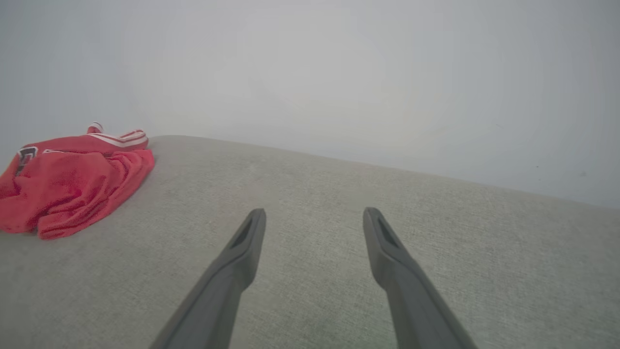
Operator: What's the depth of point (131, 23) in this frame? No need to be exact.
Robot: About 23 inches
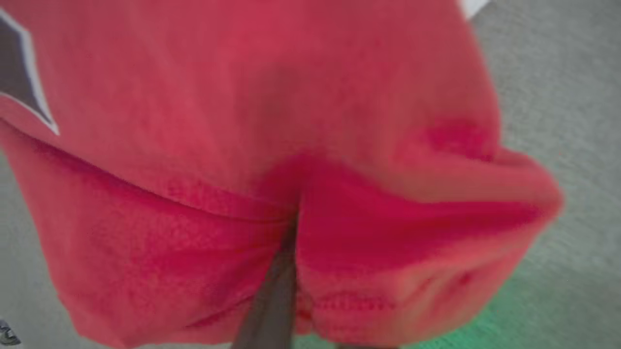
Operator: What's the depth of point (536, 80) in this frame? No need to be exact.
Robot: About 4 inches
